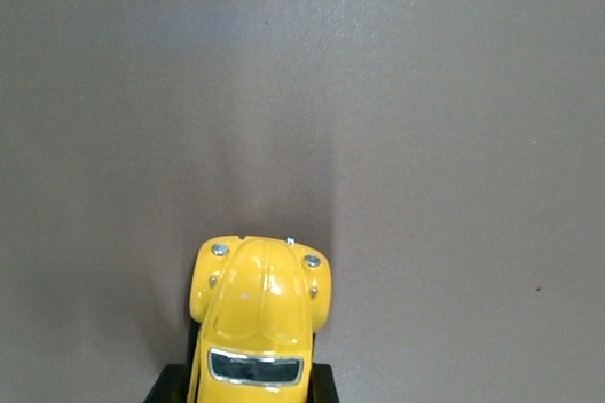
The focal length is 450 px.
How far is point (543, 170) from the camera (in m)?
0.17
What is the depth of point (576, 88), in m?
0.17
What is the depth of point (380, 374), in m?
0.17
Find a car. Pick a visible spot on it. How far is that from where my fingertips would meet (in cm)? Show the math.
Where the fingertips would meet: at (249, 389), depth ≈ 16.4 cm
Car: at (251, 377), depth ≈ 13.2 cm
Forward = object depth - fingertip depth = 13.2 - 16.4 = -3.2 cm
Right of the fingertips ≈ 0.3 cm
Down from the fingertips ≈ -1.5 cm
Total distance = √(forward² + right² + down²) = √((-3.2)² + 0.3² + (-1.5)²) = 3.5 cm
